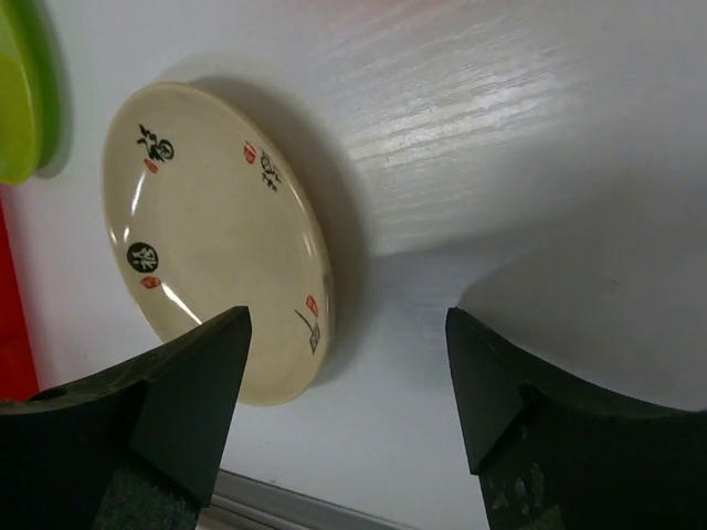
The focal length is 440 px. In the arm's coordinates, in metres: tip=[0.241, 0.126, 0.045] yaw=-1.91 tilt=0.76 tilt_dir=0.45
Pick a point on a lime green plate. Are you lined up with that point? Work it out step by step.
Lime green plate: at (28, 82)
Going straight down, the gripper lands at: (387, 290)
Offset right in the image ≈ -0.219 m
Offset up in the image ≈ 0.080 m
Image right, in the arm's axes = (cos(yaw), sin(yaw)) = (cos(-1.91), sin(-1.91)) = (-0.333, -0.943)
Image up, in the arm's axes = (-sin(yaw), cos(yaw)) = (0.943, -0.333)
Move = offset right × image right + offset up × image up = -0.219 × (-0.333, -0.943) + 0.080 × (0.943, -0.333) = (0.148, 0.180) m
New position = tip + move = (0.241, 0.126) + (0.148, 0.180) = (0.389, 0.306) m
Length of the move = √(0.148² + 0.180²) = 0.233 m
Lined up (within 0.02 m)? 0.233 ≥ 0.02, so no
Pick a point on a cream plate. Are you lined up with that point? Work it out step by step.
Cream plate: at (214, 231)
Going straight down, the gripper lands at: (387, 290)
Offset right in the image ≈ -0.099 m
Offset up in the image ≈ 0.009 m
Image right, in the arm's axes = (cos(yaw), sin(yaw)) = (cos(-1.91), sin(-1.91)) = (-0.333, -0.943)
Image up, in the arm's axes = (-sin(yaw), cos(yaw)) = (0.943, -0.333)
Move = offset right × image right + offset up × image up = -0.099 × (-0.333, -0.943) + 0.009 × (0.943, -0.333) = (0.041, 0.090) m
New position = tip + move = (0.241, 0.126) + (0.041, 0.090) = (0.282, 0.216) m
Length of the move = √(0.041² + 0.090²) = 0.099 m
Lined up (within 0.02 m)? 0.099 ≥ 0.02, so no
